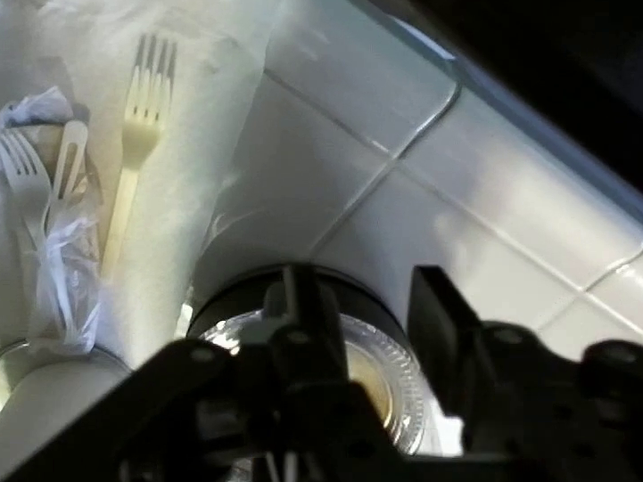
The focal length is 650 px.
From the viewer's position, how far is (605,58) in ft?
2.29

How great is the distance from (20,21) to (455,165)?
24.9 cm

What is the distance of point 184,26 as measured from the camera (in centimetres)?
33.6

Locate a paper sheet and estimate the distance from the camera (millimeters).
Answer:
(202,130), 363 millimeters

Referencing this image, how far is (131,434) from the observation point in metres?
0.10

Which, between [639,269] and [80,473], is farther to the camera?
[639,269]

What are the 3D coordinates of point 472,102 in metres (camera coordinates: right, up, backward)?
(0.080, 0.075, -0.366)

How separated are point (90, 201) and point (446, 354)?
288mm

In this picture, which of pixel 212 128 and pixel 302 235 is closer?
pixel 212 128

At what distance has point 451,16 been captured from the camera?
117.0 centimetres

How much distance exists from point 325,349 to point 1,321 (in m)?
0.38

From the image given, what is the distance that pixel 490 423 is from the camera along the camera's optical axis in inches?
4.68

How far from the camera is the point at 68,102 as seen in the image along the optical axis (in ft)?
1.14

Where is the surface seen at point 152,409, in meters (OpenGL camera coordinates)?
(-0.027, -0.027, -0.101)

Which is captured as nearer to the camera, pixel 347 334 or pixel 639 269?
pixel 347 334

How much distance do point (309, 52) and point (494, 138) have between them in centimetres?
11.4

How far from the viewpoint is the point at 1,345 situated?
43.9 centimetres

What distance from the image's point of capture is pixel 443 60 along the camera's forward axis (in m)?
0.37
